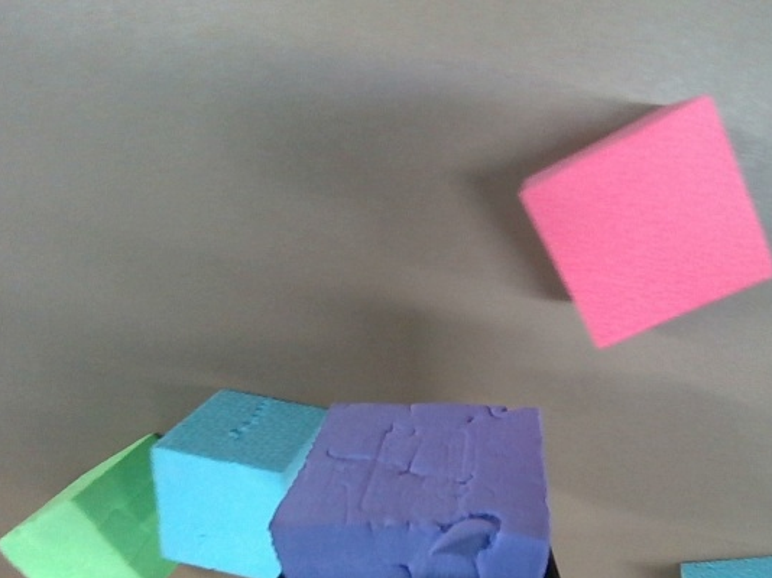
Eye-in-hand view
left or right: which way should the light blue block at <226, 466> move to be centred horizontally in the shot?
right
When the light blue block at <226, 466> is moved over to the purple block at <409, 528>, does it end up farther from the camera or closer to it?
closer
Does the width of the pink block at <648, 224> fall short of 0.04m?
no
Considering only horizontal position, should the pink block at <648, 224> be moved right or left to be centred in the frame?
left
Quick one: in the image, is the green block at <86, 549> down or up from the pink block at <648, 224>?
down
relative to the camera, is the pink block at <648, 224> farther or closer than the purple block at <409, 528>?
farther
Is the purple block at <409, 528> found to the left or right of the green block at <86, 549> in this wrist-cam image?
right
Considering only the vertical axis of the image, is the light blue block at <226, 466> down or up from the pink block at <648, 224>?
down
